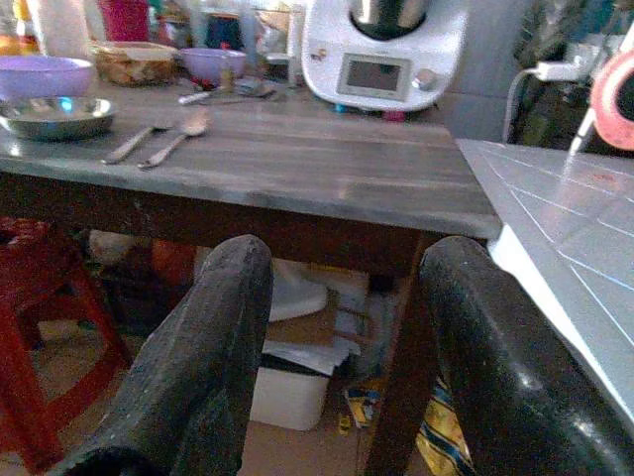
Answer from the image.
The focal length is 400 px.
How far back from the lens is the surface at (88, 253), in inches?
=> 39.5 in
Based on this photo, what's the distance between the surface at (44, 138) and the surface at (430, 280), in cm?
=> 50.1 cm
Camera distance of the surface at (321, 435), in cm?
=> 90.5 cm
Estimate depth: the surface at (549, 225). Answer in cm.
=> 37.4 cm
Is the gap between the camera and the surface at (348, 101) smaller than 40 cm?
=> no
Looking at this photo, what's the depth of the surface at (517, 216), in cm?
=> 38.4 cm
